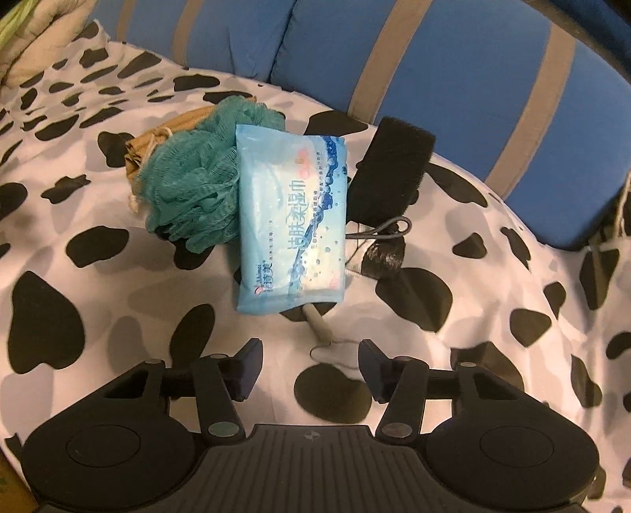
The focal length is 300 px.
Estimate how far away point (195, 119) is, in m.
0.206
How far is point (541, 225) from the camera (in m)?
0.336
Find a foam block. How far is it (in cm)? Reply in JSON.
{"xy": [391, 166], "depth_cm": 19.8}
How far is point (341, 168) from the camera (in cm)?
19.5
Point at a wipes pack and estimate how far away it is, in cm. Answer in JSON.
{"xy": [292, 221], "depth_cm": 18.5}
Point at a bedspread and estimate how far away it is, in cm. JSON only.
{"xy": [118, 336], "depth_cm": 16.8}
